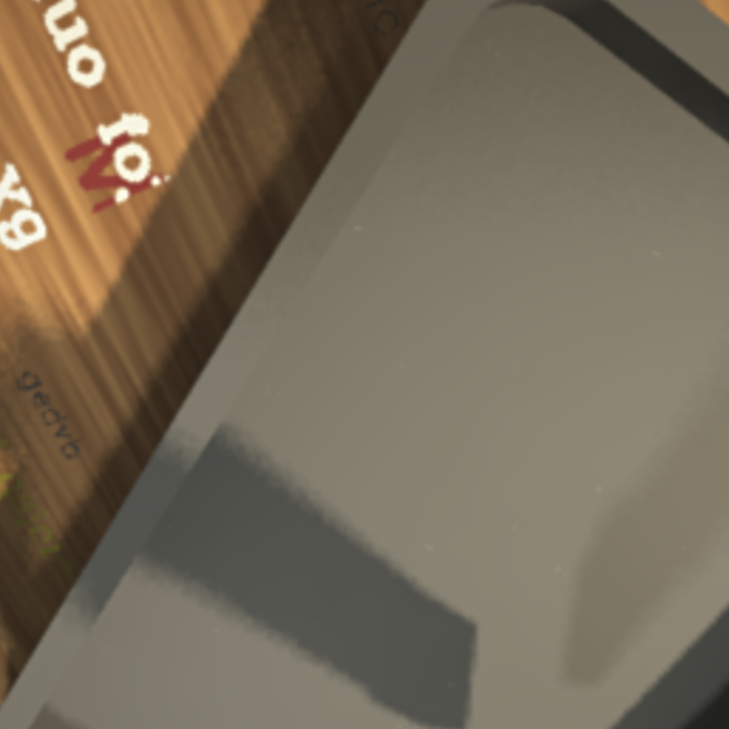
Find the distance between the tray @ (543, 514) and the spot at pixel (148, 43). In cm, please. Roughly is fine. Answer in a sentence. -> The distance from the tray @ (543, 514) to the spot at pixel (148, 43) is 9 centimeters.
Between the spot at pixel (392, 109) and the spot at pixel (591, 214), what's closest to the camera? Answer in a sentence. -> Checking the spot at pixel (392, 109) against the spot at pixel (591, 214), the one with less depth is the spot at pixel (392, 109).
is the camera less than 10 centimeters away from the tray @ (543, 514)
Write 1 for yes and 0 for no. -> 0
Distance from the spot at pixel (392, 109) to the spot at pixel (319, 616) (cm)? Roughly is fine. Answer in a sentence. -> The straight-line distance between the spot at pixel (319, 616) and the spot at pixel (392, 109) is 8 centimeters.
